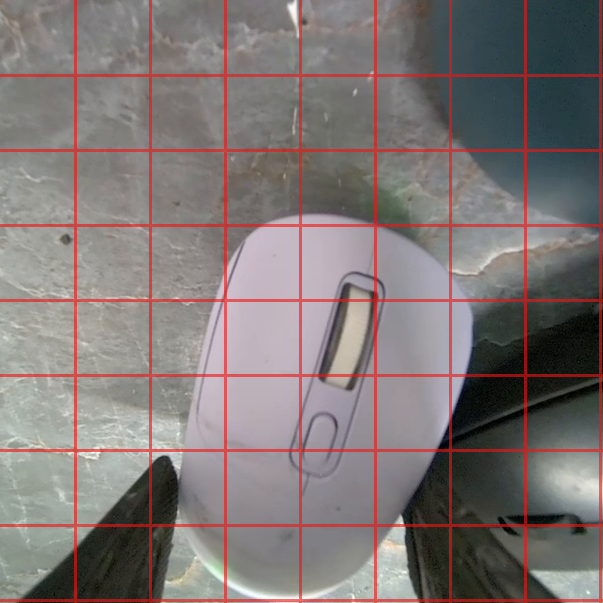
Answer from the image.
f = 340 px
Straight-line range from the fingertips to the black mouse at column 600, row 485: 7.2 centimetres.
